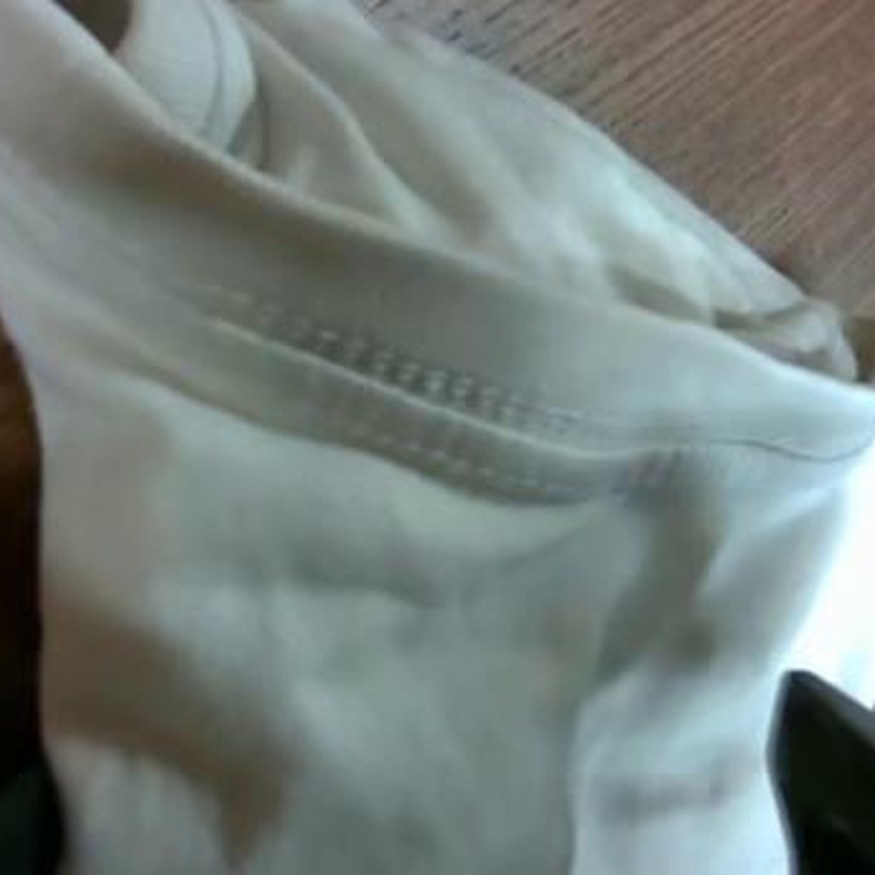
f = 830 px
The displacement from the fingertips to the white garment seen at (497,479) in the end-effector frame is 0.00 m to the right, 0.02 m up and 0.02 m forward.
